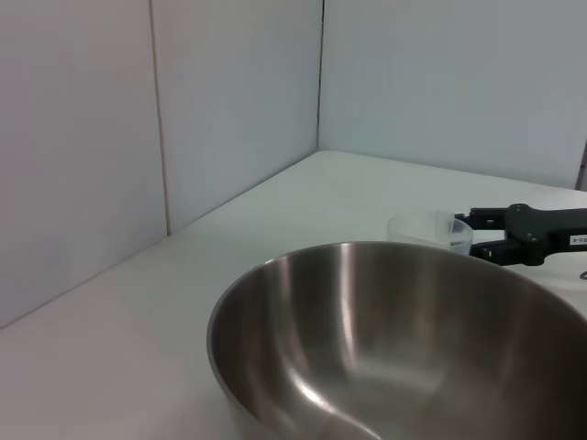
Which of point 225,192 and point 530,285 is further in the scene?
point 225,192

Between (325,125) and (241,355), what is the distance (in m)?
0.654

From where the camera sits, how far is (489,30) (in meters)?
0.783

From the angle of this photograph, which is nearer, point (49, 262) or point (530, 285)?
point (530, 285)

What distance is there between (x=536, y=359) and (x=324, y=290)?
0.146 meters

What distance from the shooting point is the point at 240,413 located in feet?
0.837

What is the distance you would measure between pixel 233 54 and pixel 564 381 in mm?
510

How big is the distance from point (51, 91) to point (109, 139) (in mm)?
77

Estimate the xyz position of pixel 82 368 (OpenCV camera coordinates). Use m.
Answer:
(-0.155, 0.111, 0.425)

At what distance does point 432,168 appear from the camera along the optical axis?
877 mm

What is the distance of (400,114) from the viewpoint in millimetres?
882

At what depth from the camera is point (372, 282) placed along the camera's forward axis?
1.378ft

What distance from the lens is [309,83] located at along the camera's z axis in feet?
2.904

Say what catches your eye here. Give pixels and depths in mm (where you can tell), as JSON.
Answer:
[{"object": "bowl", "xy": [394, 340], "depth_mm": 420}, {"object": "cup", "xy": [430, 230]}]

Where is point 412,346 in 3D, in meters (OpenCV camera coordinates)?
(0.093, 0.093, 0.417)

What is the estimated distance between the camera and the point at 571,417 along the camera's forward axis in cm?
31.8

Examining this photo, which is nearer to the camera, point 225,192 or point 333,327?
point 333,327

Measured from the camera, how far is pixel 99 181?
526 mm
